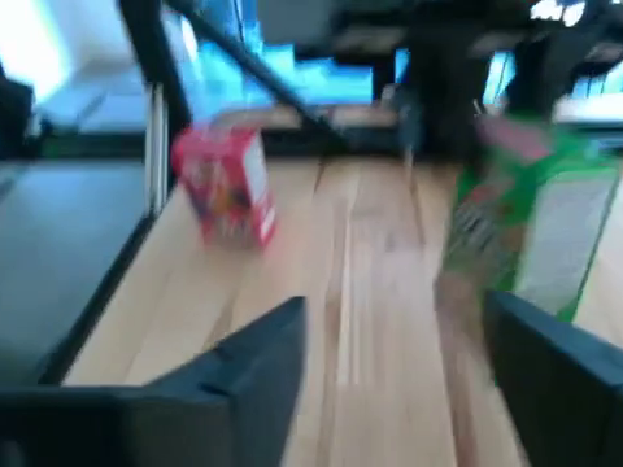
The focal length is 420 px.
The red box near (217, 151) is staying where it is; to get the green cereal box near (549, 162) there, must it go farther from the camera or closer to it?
Farther.
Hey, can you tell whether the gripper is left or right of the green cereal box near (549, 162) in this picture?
Left.
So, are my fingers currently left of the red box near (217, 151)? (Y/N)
N.
